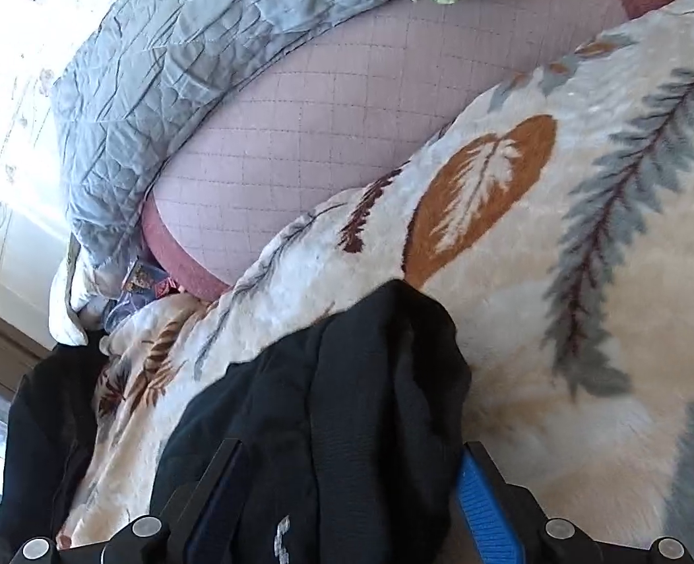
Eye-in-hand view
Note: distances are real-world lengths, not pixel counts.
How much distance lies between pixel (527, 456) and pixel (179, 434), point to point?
roughly 8.0 inches
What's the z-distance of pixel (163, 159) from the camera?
Somewhere near 19.1 inches.
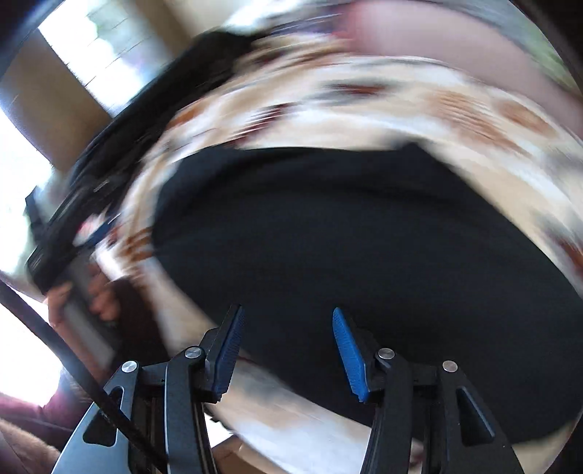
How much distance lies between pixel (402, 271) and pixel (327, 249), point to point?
roughly 2.3 inches
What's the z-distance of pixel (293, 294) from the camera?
Somewhere near 6.5 inches.
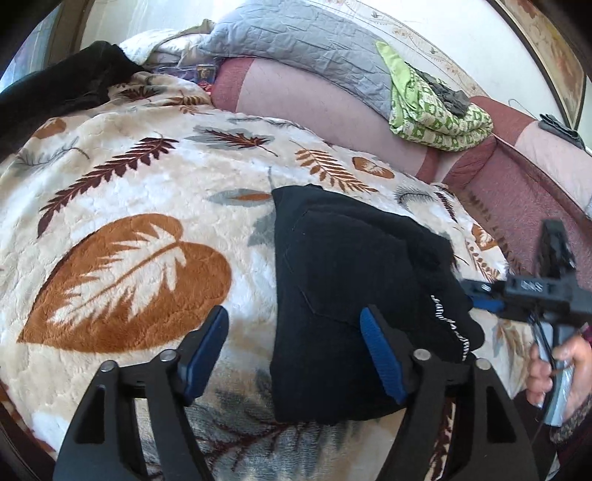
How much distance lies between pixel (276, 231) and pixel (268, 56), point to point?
roughly 23.6 inches
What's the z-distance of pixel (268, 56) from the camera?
Somewhere near 18.3 inches.
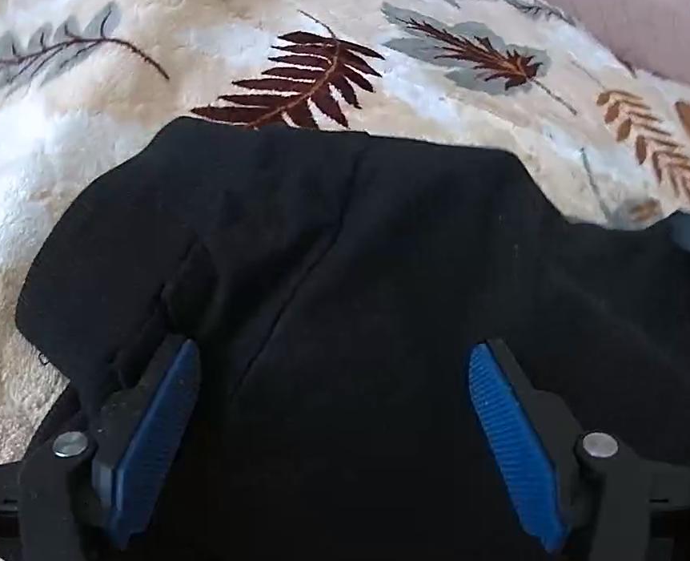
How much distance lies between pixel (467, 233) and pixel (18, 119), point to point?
roughly 6.6 inches
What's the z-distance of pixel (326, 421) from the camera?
Somewhere near 4.2 inches.
